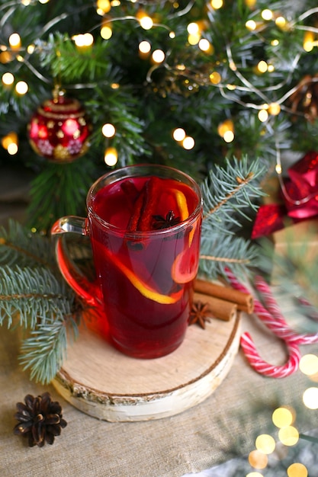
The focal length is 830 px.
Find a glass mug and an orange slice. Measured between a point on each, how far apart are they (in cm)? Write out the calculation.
Glass mug: pixel (139, 256), depth: about 56.4 cm
Orange slice: pixel (144, 285), depth: about 57.7 cm
Difference in the image plane: about 2.1 cm
Depth difference = 57.7 - 56.4 = 1.3 cm
Straight-line distance = sqrt(difference in the image plane^2 + depth difference^2) = sqrt(2.1^2 + 1.3^2) = 2.5 cm
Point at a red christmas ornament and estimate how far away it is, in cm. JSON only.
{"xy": [59, 129], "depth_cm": 68.2}
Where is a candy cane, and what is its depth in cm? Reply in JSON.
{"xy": [276, 330], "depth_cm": 66.6}
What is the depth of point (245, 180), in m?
0.614
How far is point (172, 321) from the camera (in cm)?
60.8
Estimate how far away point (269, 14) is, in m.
0.685
